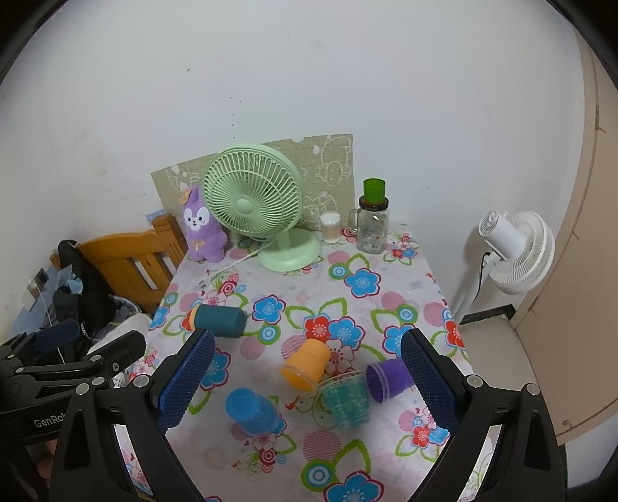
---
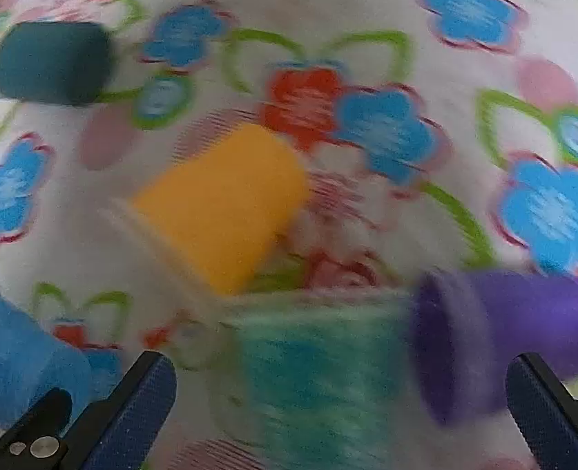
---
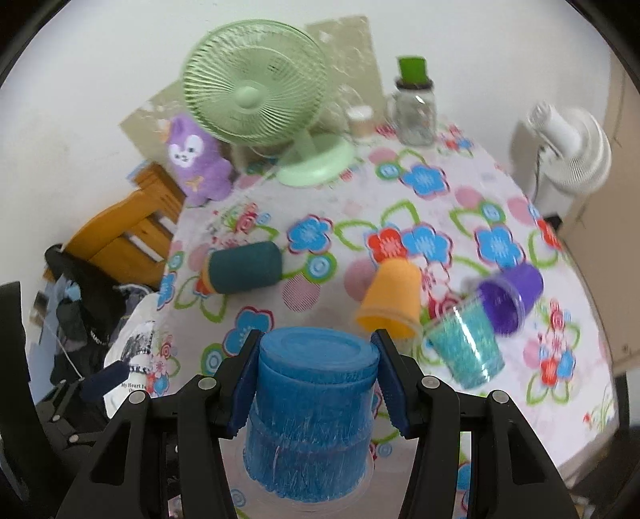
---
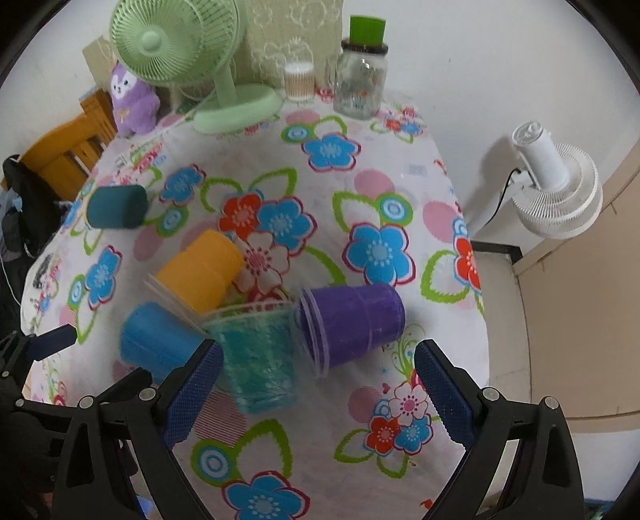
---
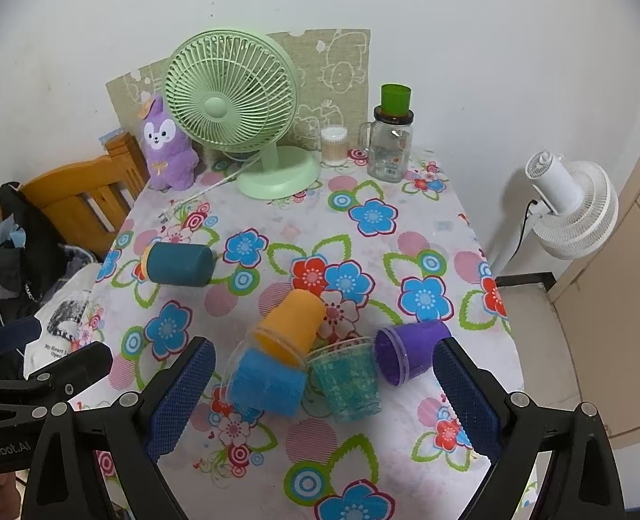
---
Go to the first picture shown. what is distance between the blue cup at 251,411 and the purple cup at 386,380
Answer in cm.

19.0 cm.

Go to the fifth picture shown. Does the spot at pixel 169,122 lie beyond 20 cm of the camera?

Yes.

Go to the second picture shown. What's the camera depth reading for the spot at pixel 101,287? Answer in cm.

23.2 cm.

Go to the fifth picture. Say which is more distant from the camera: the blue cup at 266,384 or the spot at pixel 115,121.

The spot at pixel 115,121.

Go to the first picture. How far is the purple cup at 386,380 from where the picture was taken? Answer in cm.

28.9 cm.

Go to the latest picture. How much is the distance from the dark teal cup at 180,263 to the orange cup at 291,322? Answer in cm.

19.9 cm.

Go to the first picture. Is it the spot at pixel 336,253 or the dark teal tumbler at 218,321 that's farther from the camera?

The spot at pixel 336,253.

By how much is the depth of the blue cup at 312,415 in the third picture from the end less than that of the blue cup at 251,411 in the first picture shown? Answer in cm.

19.6 cm.

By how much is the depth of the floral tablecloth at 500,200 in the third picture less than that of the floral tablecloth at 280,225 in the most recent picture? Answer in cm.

15.9 cm.

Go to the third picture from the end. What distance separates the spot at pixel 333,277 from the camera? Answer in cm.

32.8 cm.

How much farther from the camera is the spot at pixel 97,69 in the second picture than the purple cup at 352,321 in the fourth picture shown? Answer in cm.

10.5 cm.

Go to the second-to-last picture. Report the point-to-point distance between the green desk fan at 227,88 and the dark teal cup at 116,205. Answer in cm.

27.1 cm.

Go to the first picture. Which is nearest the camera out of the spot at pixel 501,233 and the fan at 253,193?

The fan at 253,193.

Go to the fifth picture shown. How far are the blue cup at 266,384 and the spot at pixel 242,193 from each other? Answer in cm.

38.7 cm.

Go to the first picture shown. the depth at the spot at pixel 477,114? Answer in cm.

45.4 cm.

